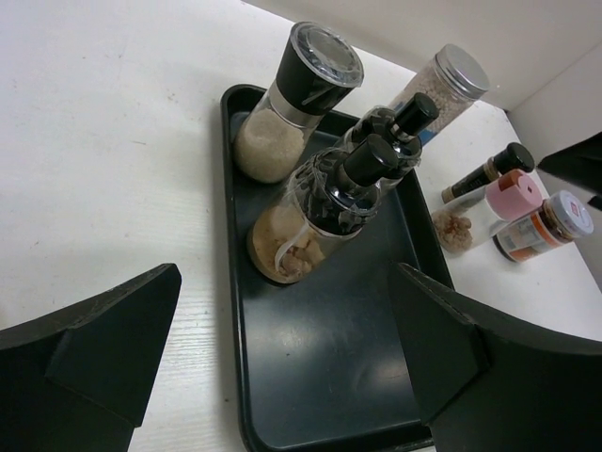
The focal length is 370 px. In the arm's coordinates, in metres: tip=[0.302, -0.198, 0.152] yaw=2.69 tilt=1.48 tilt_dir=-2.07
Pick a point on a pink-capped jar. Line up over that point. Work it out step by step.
Pink-capped jar: at (467, 221)
Spot straight below the gripper: (190, 354)
Gap right in the image: about 0.274 m
Gap up in the image: about 0.169 m
Image right, in the arm's axes = (cos(yaw), sin(yaw)) = (cos(2.69), sin(2.69)) = (-0.900, 0.436)
Image up, in the arm's axes = (-sin(yaw), cos(yaw)) = (-0.436, -0.900)
Move = gap right * image right + gap up * image up = 0.274 * (-0.900, 0.436) + 0.169 * (-0.436, -0.900) = (-0.320, -0.033) m
Target = tip + move = (0.302, -0.198) + (-0.320, -0.033) = (-0.018, -0.231) m
Length of the move = sqrt((-0.320)^2 + (-0.033)^2) = 0.322 m
Lined up before the move (within 0.02 m)? 0.322 >= 0.02, so no
